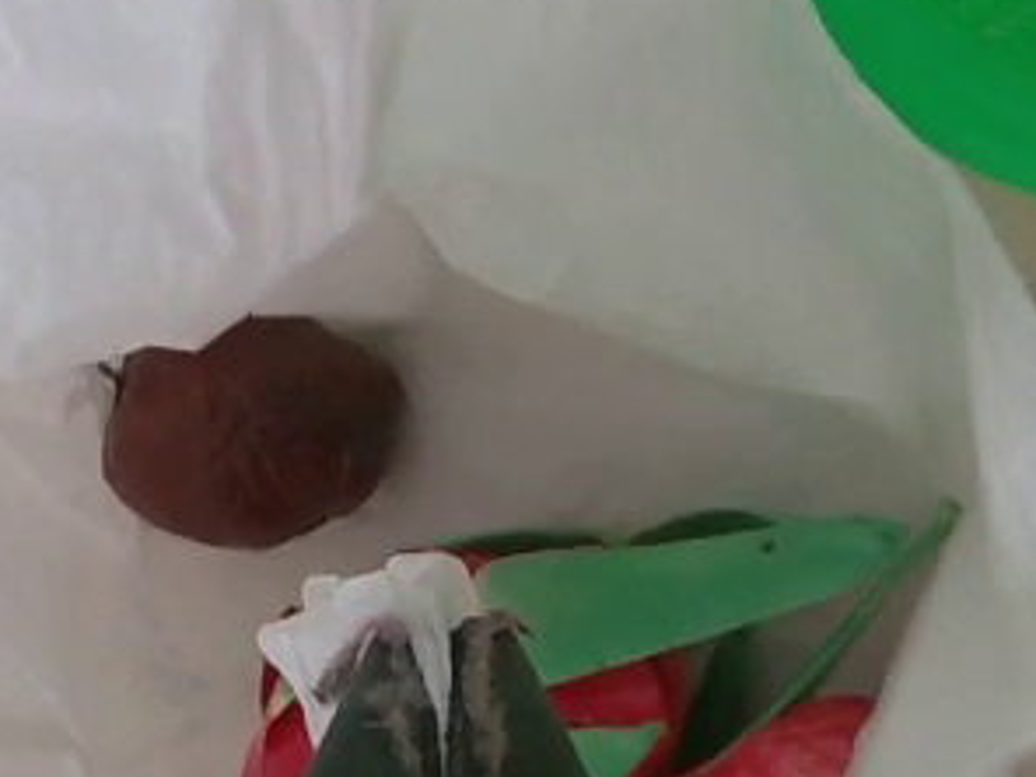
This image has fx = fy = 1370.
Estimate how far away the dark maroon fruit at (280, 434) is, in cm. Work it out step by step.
Real span ~ 8.3 cm
Edge pixels: (106, 434), (400, 434)
Span in the image = 400 - 106 = 294 px
Distance = focal length * real span / span in the image = 1370 * 8.3 / 294 = 38.7 cm
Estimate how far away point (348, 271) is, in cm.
43.3
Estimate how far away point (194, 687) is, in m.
0.47
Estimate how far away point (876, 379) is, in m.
0.31
